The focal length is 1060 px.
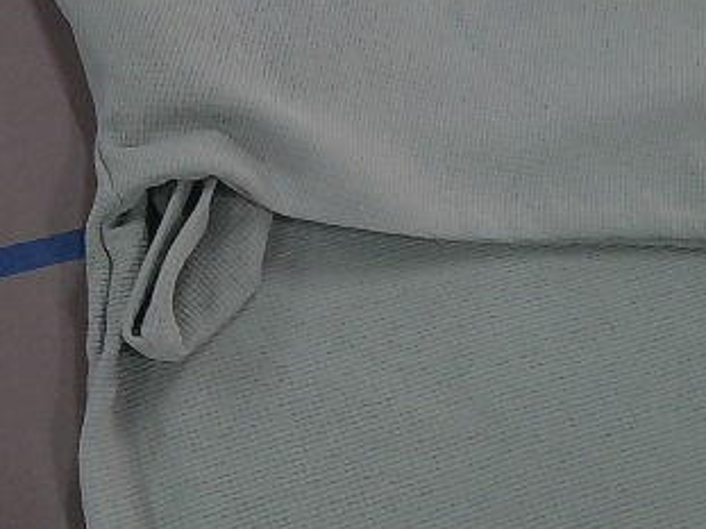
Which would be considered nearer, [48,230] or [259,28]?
[48,230]

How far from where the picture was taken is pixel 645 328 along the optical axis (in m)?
0.361

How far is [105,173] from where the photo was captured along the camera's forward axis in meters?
0.335

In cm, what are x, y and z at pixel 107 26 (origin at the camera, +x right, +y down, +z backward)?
(-8.4, -8.2, -35.5)

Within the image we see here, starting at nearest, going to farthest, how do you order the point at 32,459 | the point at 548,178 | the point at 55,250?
the point at 32,459 < the point at 55,250 < the point at 548,178

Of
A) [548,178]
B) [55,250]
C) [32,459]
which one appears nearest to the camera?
[32,459]

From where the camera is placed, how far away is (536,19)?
1.283 ft

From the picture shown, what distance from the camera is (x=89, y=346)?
0.324 meters

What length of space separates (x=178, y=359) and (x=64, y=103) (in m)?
0.101

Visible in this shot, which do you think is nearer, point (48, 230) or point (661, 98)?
point (48, 230)

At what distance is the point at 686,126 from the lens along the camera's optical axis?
0.386 meters

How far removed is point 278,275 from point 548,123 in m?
0.112

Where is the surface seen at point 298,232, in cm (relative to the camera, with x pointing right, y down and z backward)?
(-1.8, -1.1, -35.3)

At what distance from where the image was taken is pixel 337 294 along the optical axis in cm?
34.8

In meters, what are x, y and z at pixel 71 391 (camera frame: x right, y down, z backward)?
(-0.088, 0.040, -0.326)

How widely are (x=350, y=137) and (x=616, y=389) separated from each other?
0.395ft

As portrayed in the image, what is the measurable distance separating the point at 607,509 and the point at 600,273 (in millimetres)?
78

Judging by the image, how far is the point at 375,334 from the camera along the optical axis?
1.133 ft

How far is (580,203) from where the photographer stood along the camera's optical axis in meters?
0.369

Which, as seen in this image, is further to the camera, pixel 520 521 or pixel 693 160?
pixel 693 160

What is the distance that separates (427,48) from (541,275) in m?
0.091

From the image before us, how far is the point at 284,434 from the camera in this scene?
0.330 metres

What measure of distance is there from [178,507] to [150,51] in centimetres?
14.8
